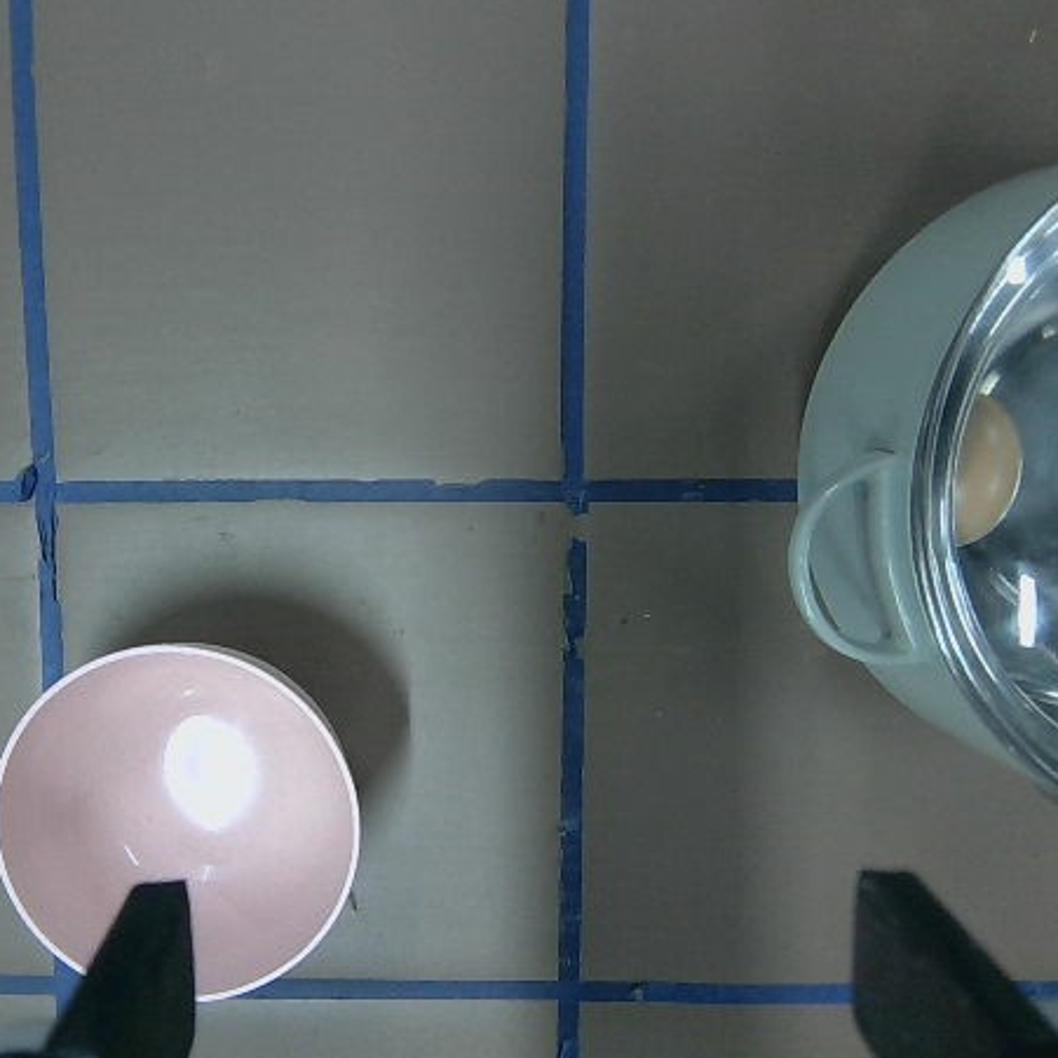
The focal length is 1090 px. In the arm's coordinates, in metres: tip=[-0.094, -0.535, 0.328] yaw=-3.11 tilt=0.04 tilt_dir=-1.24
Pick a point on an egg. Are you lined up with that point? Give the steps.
Egg: at (993, 458)
Going straight down, the gripper lands at: (474, 590)
Offset right in the picture ≈ 0.195 m
Offset up in the picture ≈ 0.057 m
Picture right, in the arm's axes = (cos(yaw), sin(yaw)) = (cos(-3.11), sin(-3.11)) = (-1.000, -0.032)
Picture up, in the arm's axes = (-sin(yaw), cos(yaw)) = (0.032, -1.000)
Move = offset right × picture right + offset up × picture up = 0.195 × (-1.000, -0.032) + 0.057 × (0.032, -1.000) = (-0.193, -0.063) m
New position = tip + move = (-0.094, -0.535) + (-0.193, -0.063) = (-0.287, -0.598) m
Distance to move = √((-0.193)² + (-0.063)²) = 0.203 m
Lined up (within 0.02 m)? 0.203 ≥ 0.02, so no
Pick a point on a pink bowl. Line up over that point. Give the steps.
Pink bowl: at (174, 822)
Going straight down, the gripper lands at: (474, 590)
Offset right in the picture ≈ -0.140 m
Offset up in the picture ≈ -0.105 m
Picture right, in the arm's axes = (cos(yaw), sin(yaw)) = (cos(-3.11), sin(-3.11)) = (-1.000, -0.032)
Picture up, in the arm's axes = (-sin(yaw), cos(yaw)) = (0.032, -1.000)
Move = offset right × picture right + offset up × picture up = -0.140 × (-1.000, -0.032) + (-0.105) × (0.032, -1.000) = (0.137, 0.109) m
New position = tip + move = (-0.094, -0.535) + (0.137, 0.109) = (0.043, -0.426) m
Distance to move = √(0.137² + 0.109²) = 0.175 m
Lined up before the move (within 0.02 m)? 0.175 ≥ 0.02, so no
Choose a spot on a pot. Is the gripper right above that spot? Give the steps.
Pot: at (855, 418)
Going straight down, the gripper lands at: (474, 590)
Offset right in the picture ≈ 0.140 m
Offset up in the picture ≈ 0.073 m
Picture right, in the arm's axes = (cos(yaw), sin(yaw)) = (cos(-3.11), sin(-3.11)) = (-1.000, -0.032)
Picture up, in the arm's axes = (-sin(yaw), cos(yaw)) = (0.032, -1.000)
Move = offset right × picture right + offset up × picture up = 0.140 × (-1.000, -0.032) + 0.073 × (0.032, -1.000) = (-0.138, -0.077) m
New position = tip + move = (-0.094, -0.535) + (-0.138, -0.077) = (-0.232, -0.612) m
Distance to move = √((-0.138)² + (-0.077)²) = 0.158 m
Lined up (within 0.02 m)? 0.158 ≥ 0.02, so no
